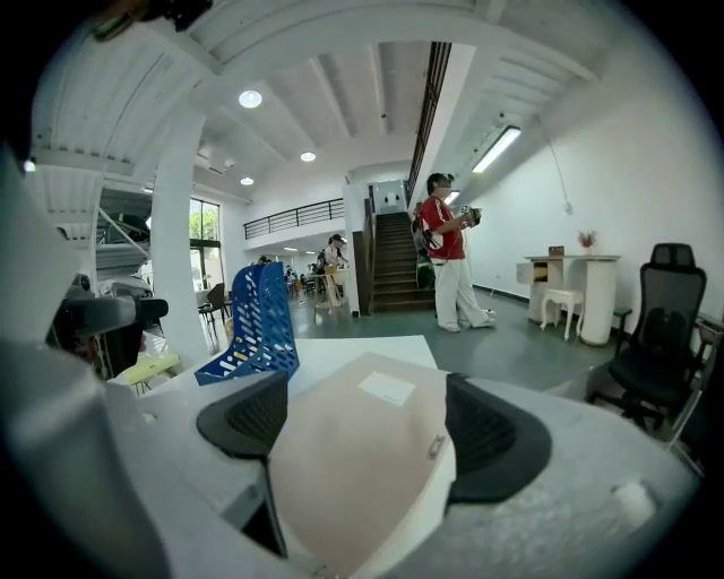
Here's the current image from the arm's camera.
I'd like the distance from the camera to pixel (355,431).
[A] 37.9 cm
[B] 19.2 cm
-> B
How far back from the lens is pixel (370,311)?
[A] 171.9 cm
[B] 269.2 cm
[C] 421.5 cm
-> B
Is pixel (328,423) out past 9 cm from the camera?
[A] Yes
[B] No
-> A
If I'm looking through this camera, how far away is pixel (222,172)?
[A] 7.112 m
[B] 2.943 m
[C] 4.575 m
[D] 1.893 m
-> C
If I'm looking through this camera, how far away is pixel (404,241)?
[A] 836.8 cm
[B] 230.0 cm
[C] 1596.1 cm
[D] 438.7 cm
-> D
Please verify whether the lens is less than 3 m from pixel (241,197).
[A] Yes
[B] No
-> B
